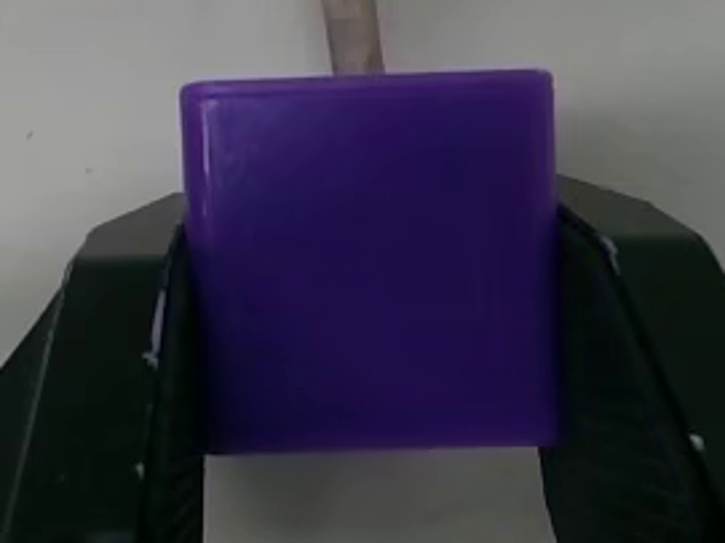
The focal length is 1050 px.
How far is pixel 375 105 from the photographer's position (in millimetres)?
79

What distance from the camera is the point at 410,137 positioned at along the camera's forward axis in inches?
3.12

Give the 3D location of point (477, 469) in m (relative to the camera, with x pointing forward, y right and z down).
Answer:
(0.094, 0.010, 0.017)

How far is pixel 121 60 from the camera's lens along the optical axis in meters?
0.106

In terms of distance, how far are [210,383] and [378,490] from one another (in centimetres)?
2.1

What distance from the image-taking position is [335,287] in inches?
3.16

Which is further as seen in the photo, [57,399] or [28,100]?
[28,100]

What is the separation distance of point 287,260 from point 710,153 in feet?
0.172

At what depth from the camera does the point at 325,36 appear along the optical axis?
0.107 meters

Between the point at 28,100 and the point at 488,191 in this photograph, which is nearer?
the point at 488,191

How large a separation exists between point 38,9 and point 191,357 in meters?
0.048

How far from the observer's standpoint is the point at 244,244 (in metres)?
0.080

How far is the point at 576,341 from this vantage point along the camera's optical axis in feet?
0.266

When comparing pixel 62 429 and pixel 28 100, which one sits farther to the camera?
pixel 28 100

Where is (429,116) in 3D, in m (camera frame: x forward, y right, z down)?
(0.079, 0.005, -0.012)

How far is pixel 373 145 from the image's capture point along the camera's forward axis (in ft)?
0.260

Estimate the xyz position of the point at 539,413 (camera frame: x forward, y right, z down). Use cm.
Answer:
(8.3, 1.3, 1.0)

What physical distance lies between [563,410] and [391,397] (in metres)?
0.013

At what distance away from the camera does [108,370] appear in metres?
0.068

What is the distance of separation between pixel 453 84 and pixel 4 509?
0.142 feet
